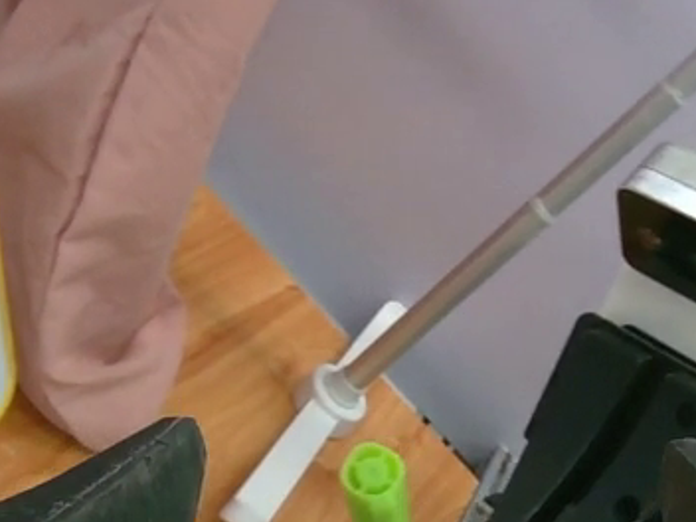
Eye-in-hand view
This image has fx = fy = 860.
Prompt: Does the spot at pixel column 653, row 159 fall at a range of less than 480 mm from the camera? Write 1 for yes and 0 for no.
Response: 1

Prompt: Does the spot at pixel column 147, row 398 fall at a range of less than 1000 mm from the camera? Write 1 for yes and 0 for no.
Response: 1

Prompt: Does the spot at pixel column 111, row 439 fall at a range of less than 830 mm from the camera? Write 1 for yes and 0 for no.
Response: 1

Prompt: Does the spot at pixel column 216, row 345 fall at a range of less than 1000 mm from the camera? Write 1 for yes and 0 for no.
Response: 1

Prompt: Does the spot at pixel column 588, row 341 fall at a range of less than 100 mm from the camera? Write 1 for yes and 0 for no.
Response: 0

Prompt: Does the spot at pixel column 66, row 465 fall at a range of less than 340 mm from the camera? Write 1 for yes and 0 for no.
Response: 0

